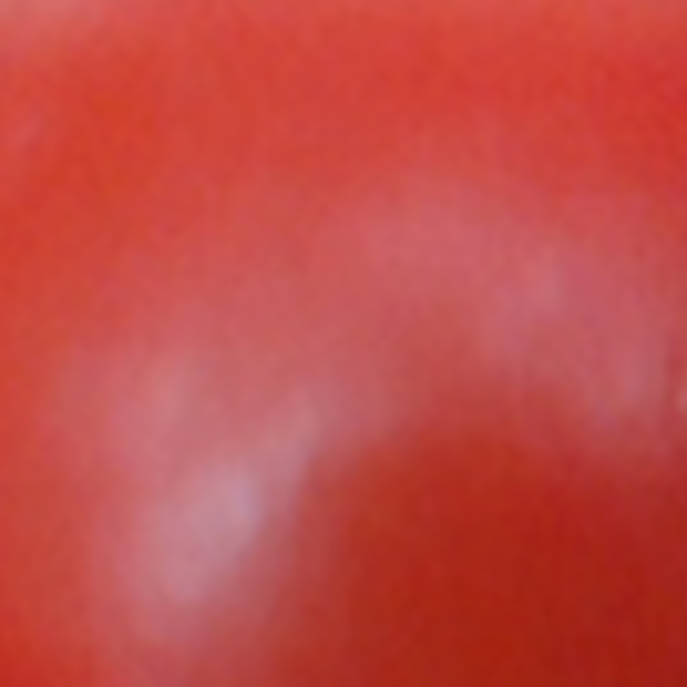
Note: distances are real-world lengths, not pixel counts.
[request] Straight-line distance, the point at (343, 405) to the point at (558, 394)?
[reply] approximately 0.008 m
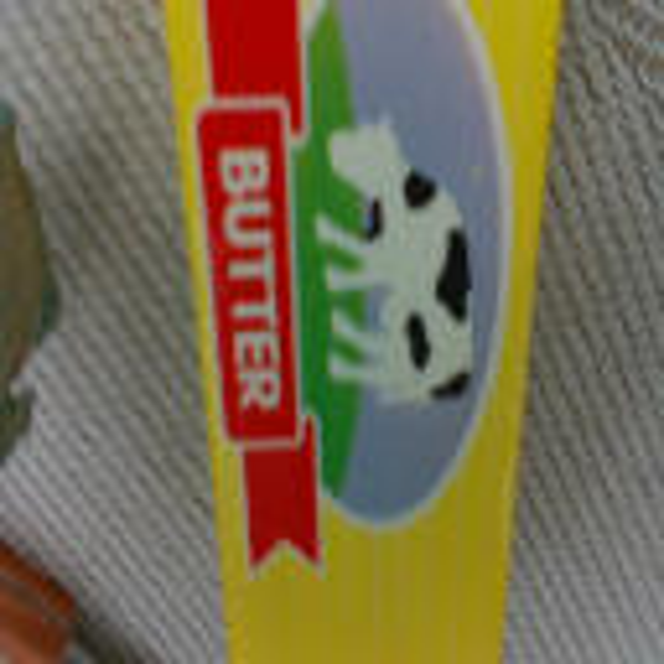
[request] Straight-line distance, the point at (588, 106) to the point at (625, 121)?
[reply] approximately 0.005 m
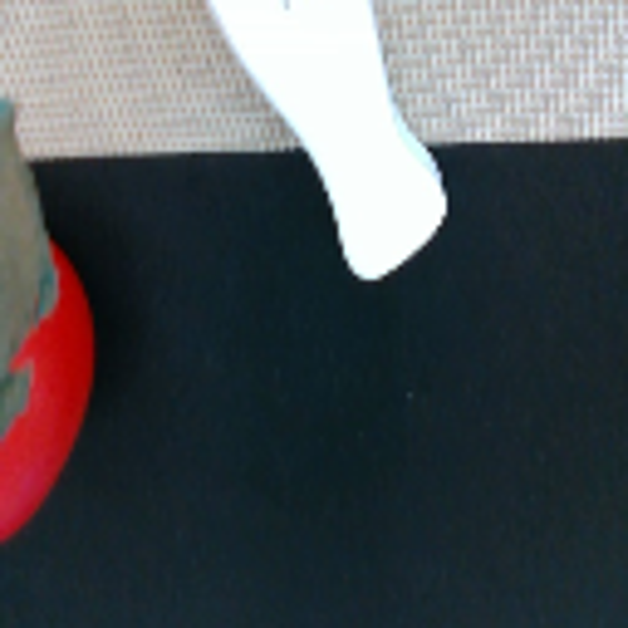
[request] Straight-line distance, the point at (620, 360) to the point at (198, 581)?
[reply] approximately 0.141 m
